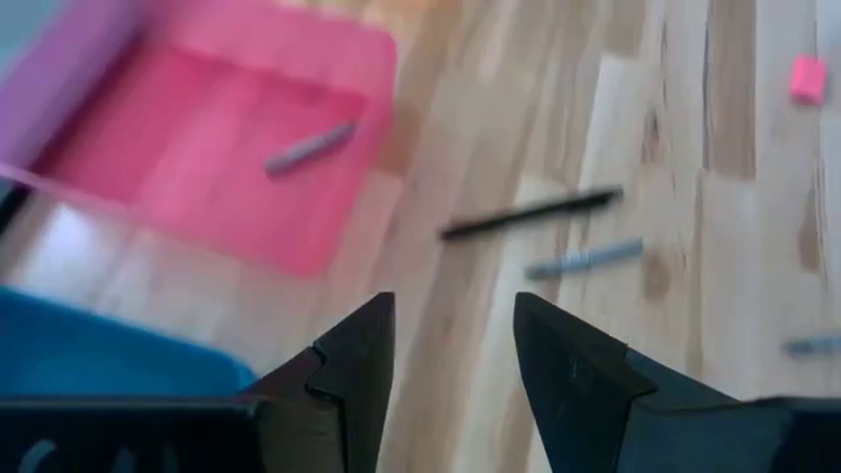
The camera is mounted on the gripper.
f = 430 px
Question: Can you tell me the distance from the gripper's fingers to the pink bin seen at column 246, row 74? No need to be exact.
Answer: Roughly 36cm

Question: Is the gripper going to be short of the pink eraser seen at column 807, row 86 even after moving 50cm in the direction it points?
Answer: No

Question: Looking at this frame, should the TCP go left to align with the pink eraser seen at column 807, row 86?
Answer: No

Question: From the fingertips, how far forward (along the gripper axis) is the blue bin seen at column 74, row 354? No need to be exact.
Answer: Roughly 14cm

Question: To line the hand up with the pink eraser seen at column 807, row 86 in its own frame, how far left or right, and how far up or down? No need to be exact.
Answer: Right 32cm and up 6cm

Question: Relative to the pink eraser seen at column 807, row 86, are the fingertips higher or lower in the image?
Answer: Lower

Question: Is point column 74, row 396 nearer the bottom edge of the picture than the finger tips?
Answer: Yes

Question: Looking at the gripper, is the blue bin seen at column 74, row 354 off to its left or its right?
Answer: Left

